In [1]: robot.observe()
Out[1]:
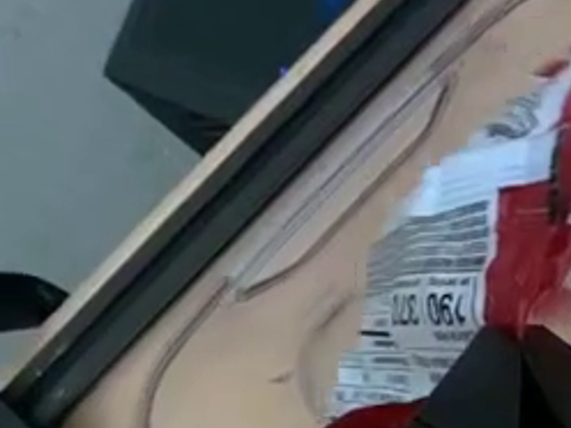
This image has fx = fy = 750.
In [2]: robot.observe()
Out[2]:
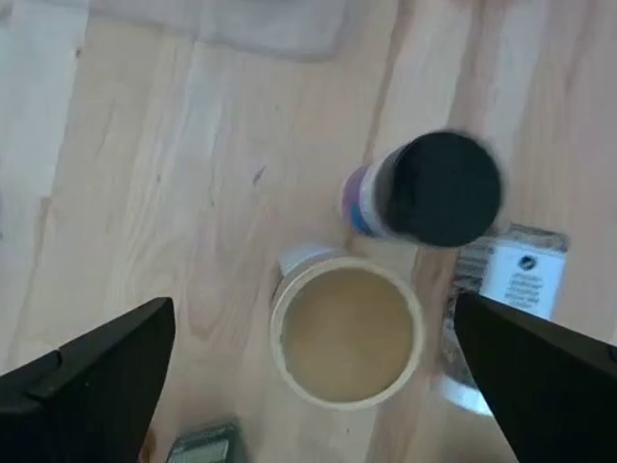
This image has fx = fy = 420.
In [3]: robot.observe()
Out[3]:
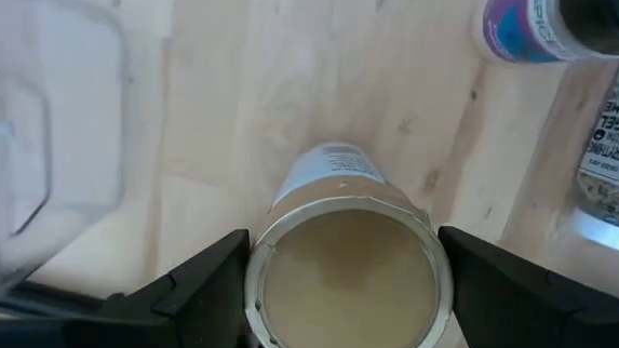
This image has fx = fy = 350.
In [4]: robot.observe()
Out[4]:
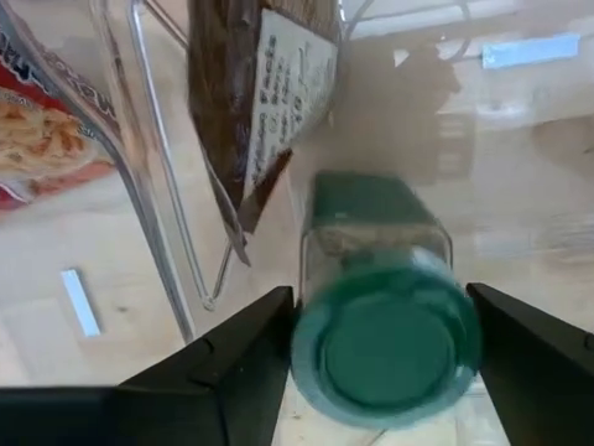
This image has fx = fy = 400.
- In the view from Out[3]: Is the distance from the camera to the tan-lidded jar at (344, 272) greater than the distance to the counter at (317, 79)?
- Nope.
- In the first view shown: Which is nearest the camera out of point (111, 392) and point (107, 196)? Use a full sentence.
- Between point (111, 392) and point (107, 196), the one closer to the camera is point (111, 392).
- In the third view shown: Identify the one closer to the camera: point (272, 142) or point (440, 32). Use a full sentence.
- When point (272, 142) and point (440, 32) are compared by distance to the camera, the closer is point (440, 32).
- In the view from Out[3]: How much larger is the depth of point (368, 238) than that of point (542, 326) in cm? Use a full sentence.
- The difference in camera distance, point (368, 238) minus point (542, 326), is 2.6 cm.
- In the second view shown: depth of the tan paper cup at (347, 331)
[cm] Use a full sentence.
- Seen from the camera, the tan paper cup at (347, 331) lies at a depth of 15.3 cm.
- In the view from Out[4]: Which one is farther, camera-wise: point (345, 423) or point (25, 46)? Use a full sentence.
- Of the two, point (345, 423) and point (25, 46), the farther is point (25, 46).
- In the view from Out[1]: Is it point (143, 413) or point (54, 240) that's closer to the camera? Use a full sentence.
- Between point (143, 413) and point (54, 240), the one closer to the camera is point (143, 413).
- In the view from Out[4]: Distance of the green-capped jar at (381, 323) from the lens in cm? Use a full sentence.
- From where the picture was taken, the green-capped jar at (381, 323) is about 7.8 cm away.
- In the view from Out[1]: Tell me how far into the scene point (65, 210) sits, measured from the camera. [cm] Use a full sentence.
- The depth at point (65, 210) is 124.2 cm.
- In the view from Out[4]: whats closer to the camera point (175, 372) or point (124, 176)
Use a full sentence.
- In the comparison between point (175, 372) and point (124, 176), the closer to the camera is point (175, 372).
